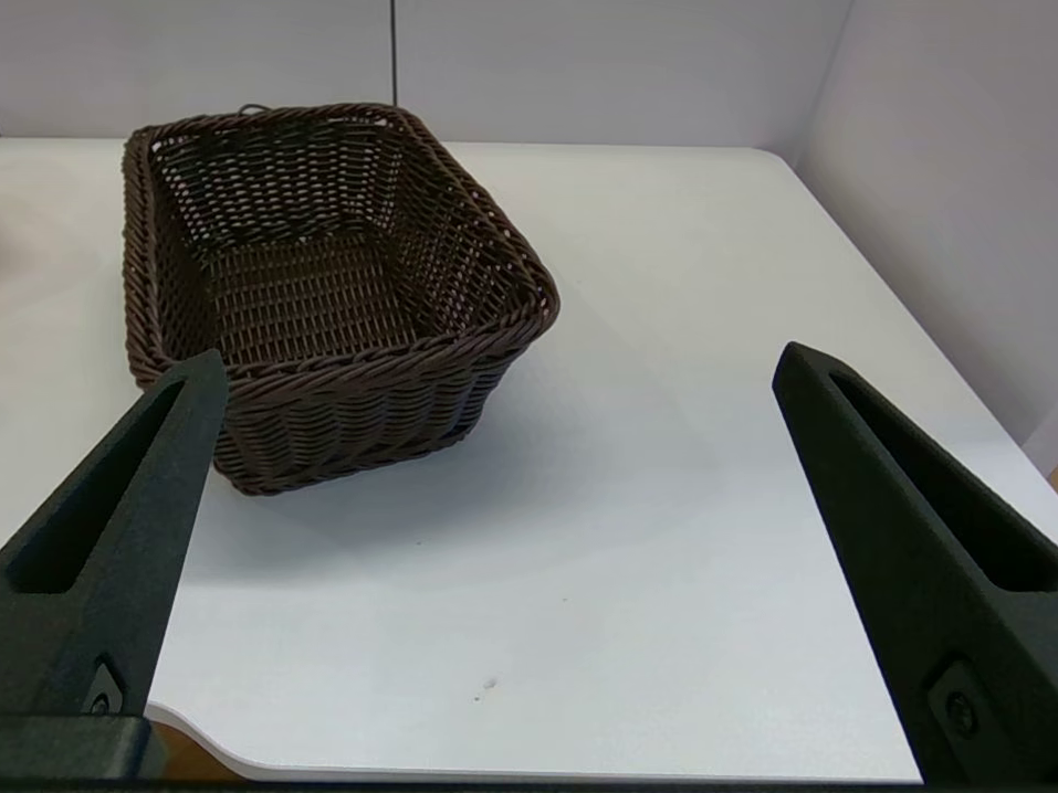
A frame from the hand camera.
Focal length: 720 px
At a 100 millimeters opening, is the dark brown basket seen at (326, 255) too wide for the gripper fingers?
A) No
B) Yes
-> B) Yes
which way should the dark brown basket seen at (326, 255) move sideways to be horizontally centered in the image? select one please.
A) left
B) right
-> B) right
